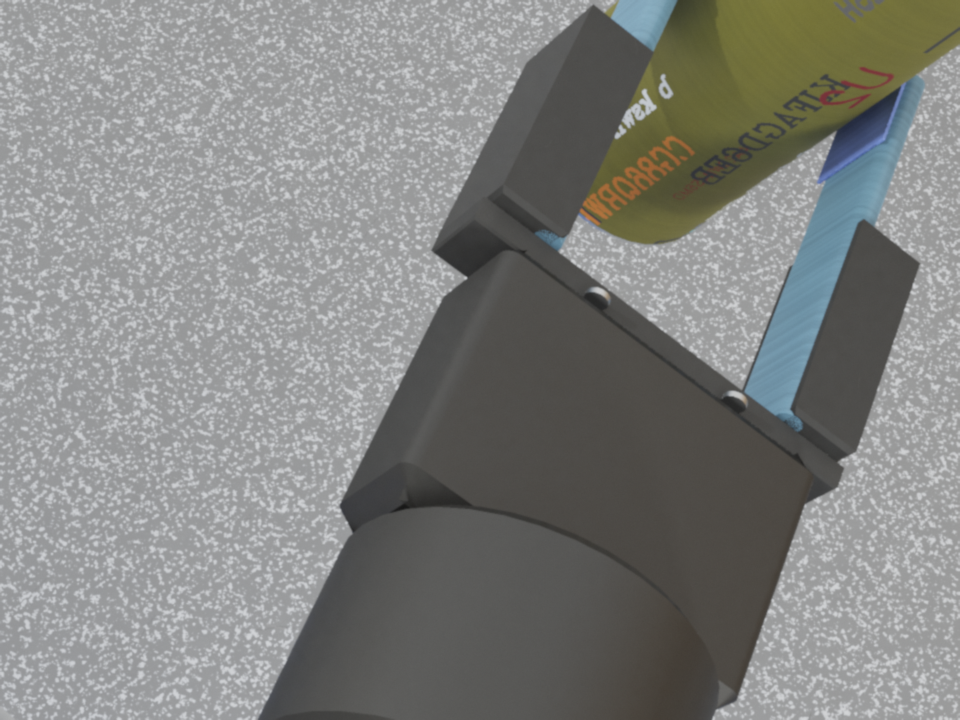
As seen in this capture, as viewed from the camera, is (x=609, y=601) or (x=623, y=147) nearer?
(x=609, y=601)

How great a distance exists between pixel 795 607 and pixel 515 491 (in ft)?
4.226

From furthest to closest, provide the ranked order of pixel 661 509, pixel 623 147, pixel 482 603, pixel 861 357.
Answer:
pixel 623 147, pixel 861 357, pixel 661 509, pixel 482 603

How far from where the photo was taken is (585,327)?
1.404ft

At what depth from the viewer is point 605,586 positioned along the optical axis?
38.0 cm

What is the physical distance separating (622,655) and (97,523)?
1303 mm

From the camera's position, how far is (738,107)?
497 mm

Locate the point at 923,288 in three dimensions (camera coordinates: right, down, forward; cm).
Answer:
(35.0, -5.6, 184.4)

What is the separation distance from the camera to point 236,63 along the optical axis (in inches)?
74.84

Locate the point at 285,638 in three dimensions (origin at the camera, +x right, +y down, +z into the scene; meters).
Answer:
(-0.134, 0.192, 1.608)

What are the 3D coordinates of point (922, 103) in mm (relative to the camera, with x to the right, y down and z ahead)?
(370, -215, 1957)

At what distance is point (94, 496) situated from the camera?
1656 mm

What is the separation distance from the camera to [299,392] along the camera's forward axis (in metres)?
1.725

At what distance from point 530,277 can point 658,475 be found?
4.3cm

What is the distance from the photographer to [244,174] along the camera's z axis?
6.025 ft

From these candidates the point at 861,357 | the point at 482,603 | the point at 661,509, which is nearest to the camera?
the point at 482,603

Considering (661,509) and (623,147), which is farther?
(623,147)

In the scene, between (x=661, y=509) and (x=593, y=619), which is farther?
(x=661, y=509)

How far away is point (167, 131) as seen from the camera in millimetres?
1853

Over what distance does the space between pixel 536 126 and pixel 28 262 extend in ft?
4.497

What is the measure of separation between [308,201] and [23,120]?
0.236 m

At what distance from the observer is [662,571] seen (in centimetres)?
41.6

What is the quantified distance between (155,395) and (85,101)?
0.943ft
